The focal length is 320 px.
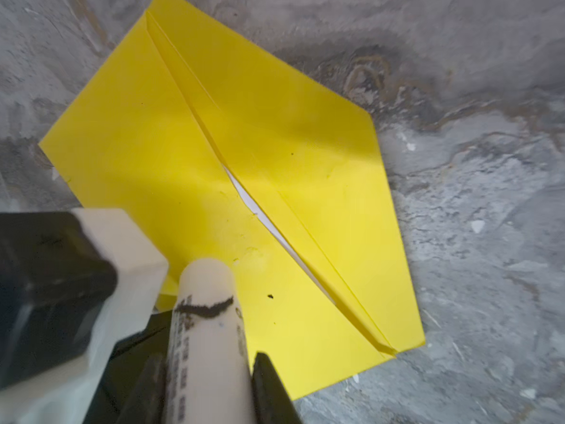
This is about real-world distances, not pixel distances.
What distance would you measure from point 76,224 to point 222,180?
0.10 metres

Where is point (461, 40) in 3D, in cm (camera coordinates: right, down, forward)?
(7.4, -7.0, 15.7)

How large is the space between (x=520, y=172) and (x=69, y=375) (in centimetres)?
19.2

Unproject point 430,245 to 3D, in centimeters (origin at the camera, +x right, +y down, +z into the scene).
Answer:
(6.9, 1.5, 18.2)

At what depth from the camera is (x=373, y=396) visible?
0.686 ft

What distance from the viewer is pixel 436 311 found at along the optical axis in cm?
19.2

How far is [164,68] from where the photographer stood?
162 mm

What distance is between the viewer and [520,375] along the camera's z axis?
19.8cm

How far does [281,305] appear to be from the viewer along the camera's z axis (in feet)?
0.64

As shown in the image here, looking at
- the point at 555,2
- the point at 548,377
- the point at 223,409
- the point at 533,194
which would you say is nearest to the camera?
the point at 223,409

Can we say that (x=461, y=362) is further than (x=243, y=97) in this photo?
Yes

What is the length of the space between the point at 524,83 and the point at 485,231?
62 mm

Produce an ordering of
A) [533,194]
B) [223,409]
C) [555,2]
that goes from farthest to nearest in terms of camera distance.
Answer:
[533,194] > [555,2] > [223,409]

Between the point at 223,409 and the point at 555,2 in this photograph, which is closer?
the point at 223,409

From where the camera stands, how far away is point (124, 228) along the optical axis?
90 mm

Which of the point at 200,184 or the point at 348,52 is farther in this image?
the point at 200,184

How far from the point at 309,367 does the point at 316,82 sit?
151mm

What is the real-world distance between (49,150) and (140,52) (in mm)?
90

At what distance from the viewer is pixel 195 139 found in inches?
6.79

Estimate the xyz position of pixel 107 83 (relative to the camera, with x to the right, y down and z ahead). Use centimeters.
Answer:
(-10.2, -7.1, 16.6)

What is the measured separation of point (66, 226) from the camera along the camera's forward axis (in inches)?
2.98

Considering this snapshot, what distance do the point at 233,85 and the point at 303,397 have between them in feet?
0.59

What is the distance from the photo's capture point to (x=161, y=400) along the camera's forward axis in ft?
0.24
